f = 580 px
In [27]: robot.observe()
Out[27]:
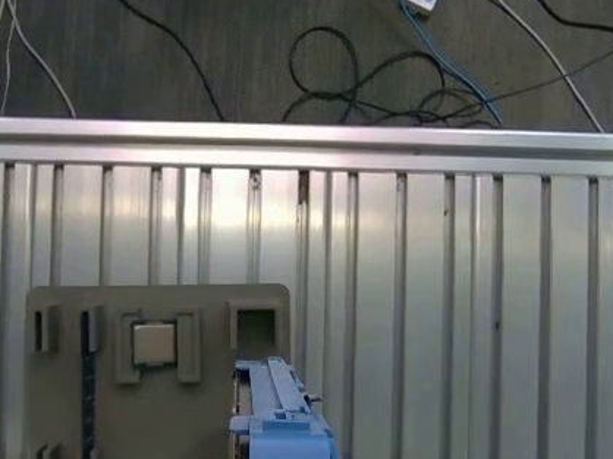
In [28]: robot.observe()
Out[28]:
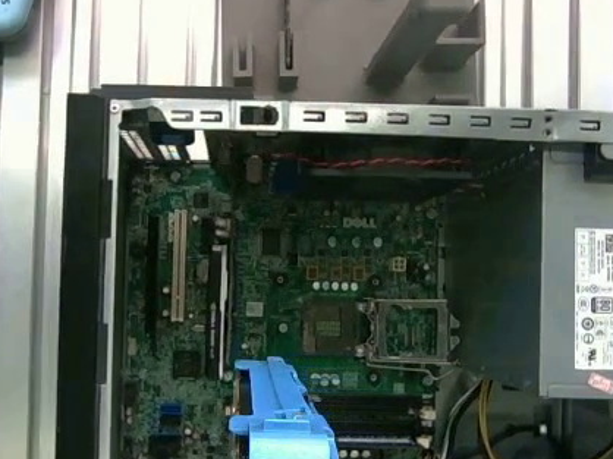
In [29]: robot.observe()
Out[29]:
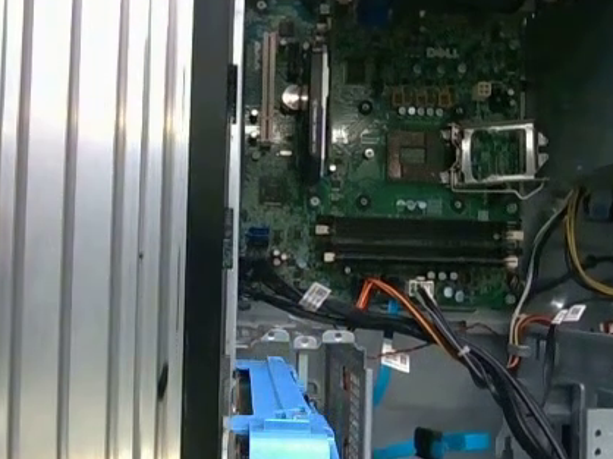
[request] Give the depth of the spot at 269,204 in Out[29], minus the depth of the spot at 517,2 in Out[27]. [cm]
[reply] -99 centimeters
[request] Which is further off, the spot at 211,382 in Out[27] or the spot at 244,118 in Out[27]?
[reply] the spot at 244,118 in Out[27]
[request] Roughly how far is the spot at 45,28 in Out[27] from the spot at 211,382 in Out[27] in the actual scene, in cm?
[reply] 116 centimeters
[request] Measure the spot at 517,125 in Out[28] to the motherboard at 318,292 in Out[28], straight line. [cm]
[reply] 20 centimeters
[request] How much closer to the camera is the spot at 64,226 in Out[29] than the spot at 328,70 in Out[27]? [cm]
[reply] 91 centimeters
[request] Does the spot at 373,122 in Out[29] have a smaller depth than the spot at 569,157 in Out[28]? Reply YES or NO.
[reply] NO
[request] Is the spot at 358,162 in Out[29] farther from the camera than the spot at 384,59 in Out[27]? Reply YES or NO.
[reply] NO
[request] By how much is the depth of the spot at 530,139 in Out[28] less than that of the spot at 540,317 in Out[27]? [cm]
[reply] 17 centimeters
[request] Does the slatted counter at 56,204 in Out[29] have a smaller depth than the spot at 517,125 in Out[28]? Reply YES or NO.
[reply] NO
